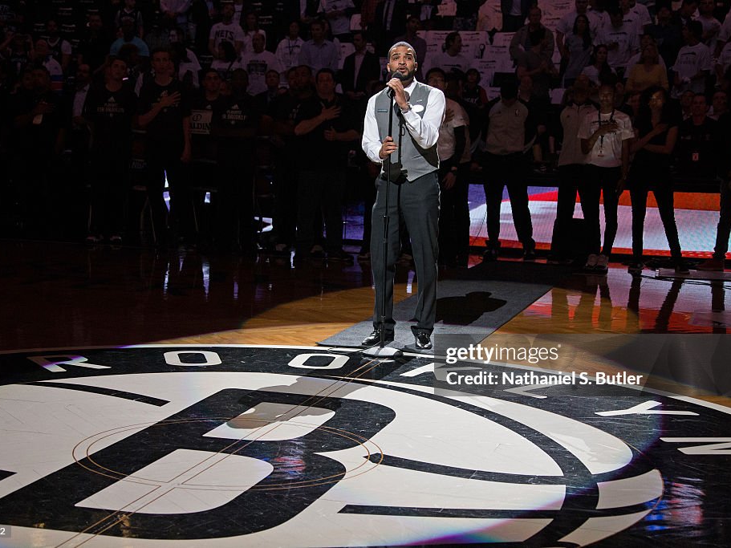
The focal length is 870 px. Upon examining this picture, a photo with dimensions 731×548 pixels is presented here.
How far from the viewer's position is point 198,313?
591 centimetres

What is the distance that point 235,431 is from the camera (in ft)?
10.9

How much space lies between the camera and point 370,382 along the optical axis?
4180 millimetres

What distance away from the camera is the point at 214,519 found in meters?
2.51

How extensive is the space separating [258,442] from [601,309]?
158 inches

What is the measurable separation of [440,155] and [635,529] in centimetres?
582

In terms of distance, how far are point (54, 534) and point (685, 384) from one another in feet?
10.4

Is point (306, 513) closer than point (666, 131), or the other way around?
point (306, 513)

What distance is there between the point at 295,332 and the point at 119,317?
3.94ft

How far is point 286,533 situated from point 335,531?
14cm

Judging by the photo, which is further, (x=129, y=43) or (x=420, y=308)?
(x=129, y=43)

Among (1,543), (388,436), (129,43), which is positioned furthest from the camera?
(129,43)

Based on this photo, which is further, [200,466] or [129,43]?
[129,43]

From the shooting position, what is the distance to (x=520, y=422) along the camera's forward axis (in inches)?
141

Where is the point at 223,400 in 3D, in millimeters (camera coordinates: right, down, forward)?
(-612, 546, 3754)

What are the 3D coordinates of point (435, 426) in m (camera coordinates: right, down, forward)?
(0.28, 0.61, 3.49)

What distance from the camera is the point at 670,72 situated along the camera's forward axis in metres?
9.87

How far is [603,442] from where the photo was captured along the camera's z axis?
339cm

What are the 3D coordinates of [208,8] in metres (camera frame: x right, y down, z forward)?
(-2.05, -3.46, 11.36)

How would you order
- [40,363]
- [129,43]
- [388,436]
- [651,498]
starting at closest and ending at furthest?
[651,498], [388,436], [40,363], [129,43]

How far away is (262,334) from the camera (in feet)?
17.3

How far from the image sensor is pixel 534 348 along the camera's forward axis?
16.8ft

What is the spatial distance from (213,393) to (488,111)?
628 centimetres
